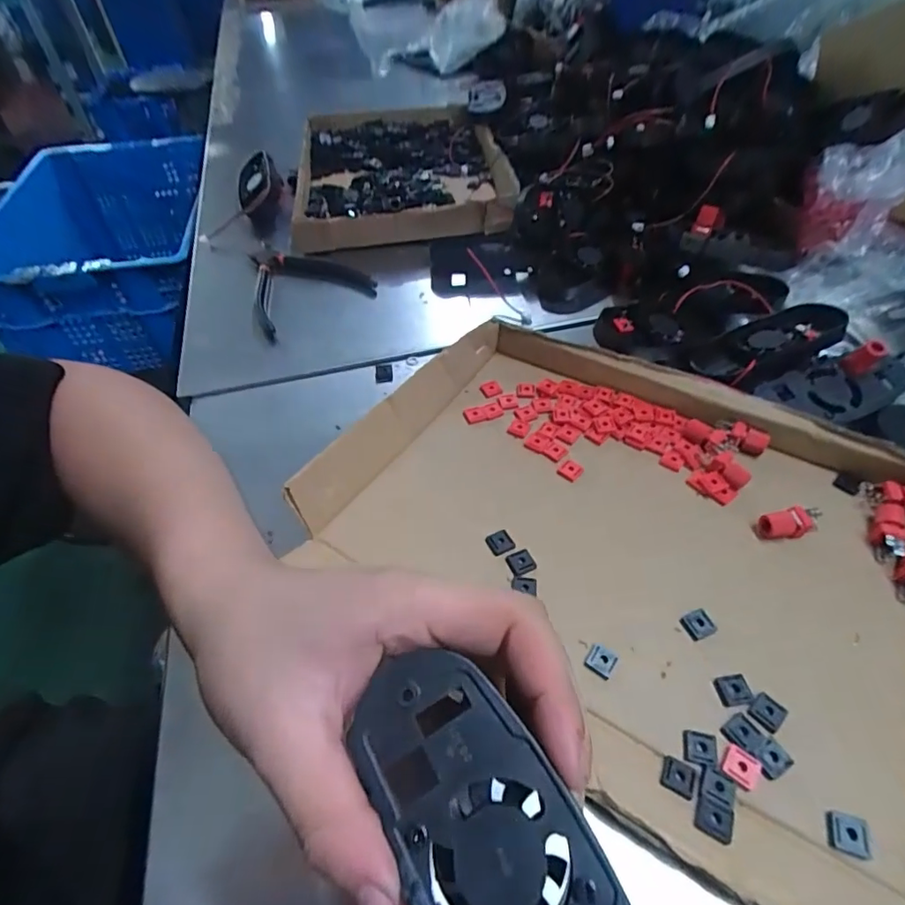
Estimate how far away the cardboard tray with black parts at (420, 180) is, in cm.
63.3
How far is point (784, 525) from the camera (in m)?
0.30
